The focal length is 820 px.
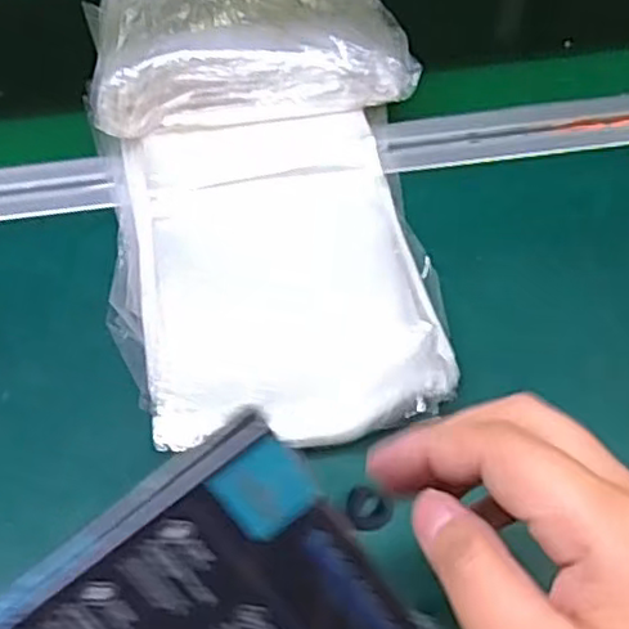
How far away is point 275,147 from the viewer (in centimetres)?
44.2

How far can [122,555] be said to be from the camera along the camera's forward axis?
8.21 inches

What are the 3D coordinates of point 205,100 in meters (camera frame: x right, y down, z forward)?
(-0.059, -0.115, 0.433)

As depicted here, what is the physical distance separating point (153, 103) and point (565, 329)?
24.0cm

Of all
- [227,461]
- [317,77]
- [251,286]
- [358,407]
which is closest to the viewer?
[227,461]

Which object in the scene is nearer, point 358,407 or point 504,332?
point 358,407

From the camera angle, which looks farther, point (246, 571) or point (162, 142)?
point (162, 142)

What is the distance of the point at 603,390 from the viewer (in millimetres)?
367

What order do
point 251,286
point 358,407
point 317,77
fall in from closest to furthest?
1. point 358,407
2. point 251,286
3. point 317,77

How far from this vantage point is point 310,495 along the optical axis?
0.223m

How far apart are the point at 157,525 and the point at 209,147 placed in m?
0.271

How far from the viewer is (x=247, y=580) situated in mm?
224

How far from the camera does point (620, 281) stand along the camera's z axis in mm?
409

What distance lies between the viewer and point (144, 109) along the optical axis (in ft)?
1.414

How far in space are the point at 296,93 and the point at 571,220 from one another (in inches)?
6.35

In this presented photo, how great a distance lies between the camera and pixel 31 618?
0.204 metres

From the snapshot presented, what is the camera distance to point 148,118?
1.431 ft

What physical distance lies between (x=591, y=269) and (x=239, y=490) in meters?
0.265

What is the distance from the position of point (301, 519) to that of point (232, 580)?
0.082ft

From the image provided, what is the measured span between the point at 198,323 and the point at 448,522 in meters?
0.170

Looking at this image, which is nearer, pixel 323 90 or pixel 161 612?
pixel 161 612

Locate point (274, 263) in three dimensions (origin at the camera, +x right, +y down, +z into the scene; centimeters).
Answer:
(-1.9, -2.5, 39.5)

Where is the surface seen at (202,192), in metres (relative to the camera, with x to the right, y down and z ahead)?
(-0.057, -0.063, 0.415)
